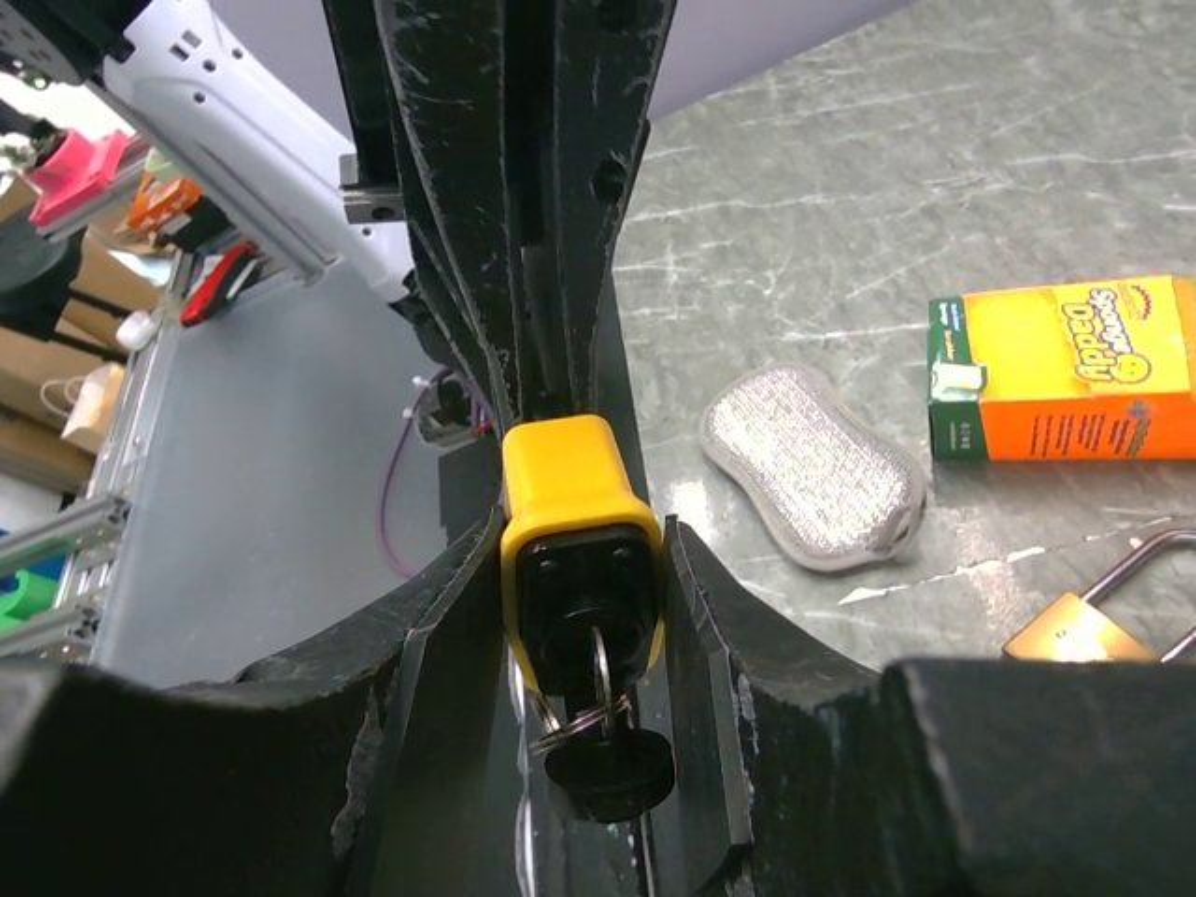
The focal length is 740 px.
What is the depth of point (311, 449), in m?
0.672
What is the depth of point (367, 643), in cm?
8.3
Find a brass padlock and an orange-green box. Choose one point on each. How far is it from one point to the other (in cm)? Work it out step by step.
Brass padlock: at (1069, 630), depth ≈ 35.5 cm
Orange-green box: at (1073, 372), depth ≈ 36.2 cm
Difference across the image ≈ 12.7 cm
Depth difference = 36.2 − 35.5 = 0.7 cm
Straight-line distance = √(difference across the image² + depth difference²) = √(12.7² + 0.7²) = 12.7 cm
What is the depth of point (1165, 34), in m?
0.518
